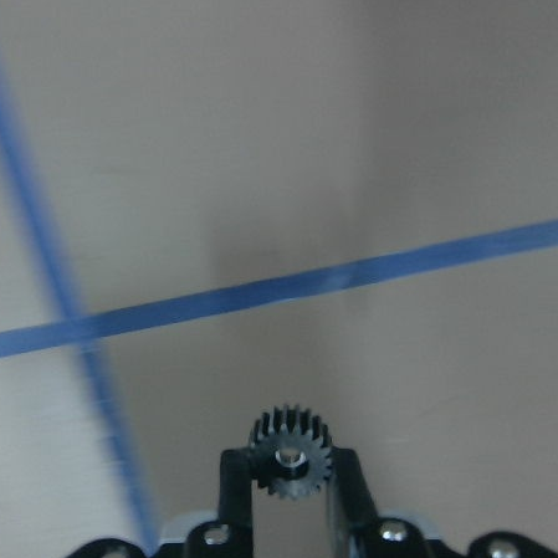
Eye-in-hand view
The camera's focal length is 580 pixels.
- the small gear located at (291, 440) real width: 2.0 centimeters.
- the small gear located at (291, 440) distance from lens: 14.7 centimeters.
